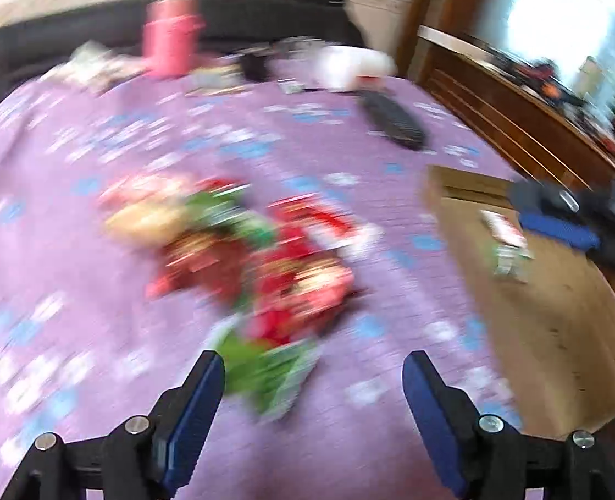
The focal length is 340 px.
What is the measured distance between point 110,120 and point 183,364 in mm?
363

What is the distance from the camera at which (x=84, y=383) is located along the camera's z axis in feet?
0.519

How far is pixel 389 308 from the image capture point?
0.244 metres

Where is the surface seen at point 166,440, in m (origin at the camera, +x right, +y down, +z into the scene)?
(-0.033, 0.044, 0.065)

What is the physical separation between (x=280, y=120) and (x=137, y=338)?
0.338 metres

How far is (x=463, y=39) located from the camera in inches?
49.12

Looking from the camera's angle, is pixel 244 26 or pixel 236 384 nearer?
pixel 236 384

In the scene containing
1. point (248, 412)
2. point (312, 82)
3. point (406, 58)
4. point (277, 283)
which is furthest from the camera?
point (406, 58)

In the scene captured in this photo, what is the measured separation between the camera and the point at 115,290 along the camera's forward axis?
0.209 meters

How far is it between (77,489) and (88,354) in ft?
0.476

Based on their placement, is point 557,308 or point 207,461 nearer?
point 207,461

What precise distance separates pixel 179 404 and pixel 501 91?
1289mm

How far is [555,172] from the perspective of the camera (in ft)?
2.690

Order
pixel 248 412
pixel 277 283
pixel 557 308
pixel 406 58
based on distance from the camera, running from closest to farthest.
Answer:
pixel 248 412
pixel 277 283
pixel 557 308
pixel 406 58

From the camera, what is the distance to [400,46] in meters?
1.494

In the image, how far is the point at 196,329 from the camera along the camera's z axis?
0.204m

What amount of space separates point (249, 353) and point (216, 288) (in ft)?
0.191

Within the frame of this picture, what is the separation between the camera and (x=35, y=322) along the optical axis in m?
0.174

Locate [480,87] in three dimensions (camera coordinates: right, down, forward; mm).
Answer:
(647, -624, 1054)

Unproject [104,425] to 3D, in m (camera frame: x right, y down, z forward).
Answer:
(-0.114, 0.096, 0.145)

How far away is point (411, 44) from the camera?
1461 millimetres

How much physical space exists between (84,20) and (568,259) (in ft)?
5.756

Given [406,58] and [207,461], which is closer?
[207,461]
